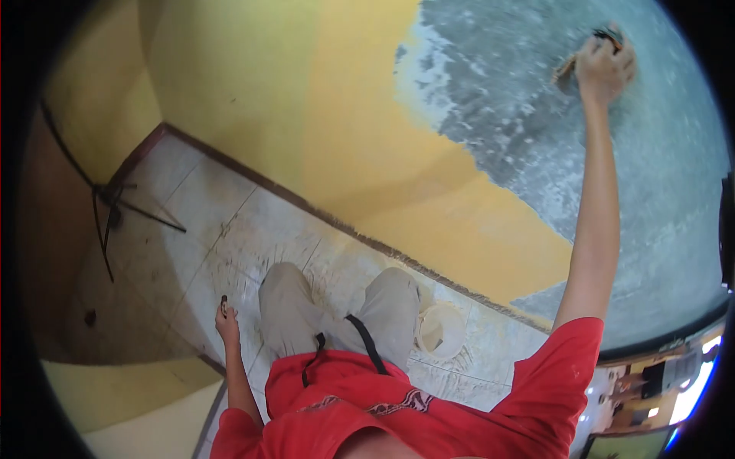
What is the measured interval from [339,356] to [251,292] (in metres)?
0.49

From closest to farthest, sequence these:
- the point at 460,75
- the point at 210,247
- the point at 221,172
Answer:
the point at 460,75 → the point at 210,247 → the point at 221,172

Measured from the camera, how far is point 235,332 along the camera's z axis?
0.47 m

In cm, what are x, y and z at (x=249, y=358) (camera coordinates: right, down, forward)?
(-48.7, 48.6, 70.6)

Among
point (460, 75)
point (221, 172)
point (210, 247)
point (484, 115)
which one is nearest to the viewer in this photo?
point (460, 75)

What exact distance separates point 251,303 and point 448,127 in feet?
2.89

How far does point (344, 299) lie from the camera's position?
0.92 metres

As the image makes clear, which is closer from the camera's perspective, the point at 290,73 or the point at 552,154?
the point at 552,154

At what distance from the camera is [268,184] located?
0.94m

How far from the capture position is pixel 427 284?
3.427 feet

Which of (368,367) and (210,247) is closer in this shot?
(368,367)

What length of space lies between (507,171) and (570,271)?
0.28 meters

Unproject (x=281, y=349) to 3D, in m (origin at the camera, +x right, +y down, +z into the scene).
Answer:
(-0.233, 0.291, 0.491)

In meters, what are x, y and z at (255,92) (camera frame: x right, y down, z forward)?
(-0.360, -0.412, 0.542)

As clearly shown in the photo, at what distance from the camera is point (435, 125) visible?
44.5 cm

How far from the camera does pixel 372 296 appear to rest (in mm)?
699

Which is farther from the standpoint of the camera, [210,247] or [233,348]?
[210,247]

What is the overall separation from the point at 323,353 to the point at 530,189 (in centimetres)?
64.4

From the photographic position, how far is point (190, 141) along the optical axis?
0.89 m

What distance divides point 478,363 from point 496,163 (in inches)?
37.84

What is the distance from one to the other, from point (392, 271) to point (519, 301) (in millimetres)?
672

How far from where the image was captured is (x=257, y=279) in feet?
2.74

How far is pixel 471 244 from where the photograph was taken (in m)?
0.75
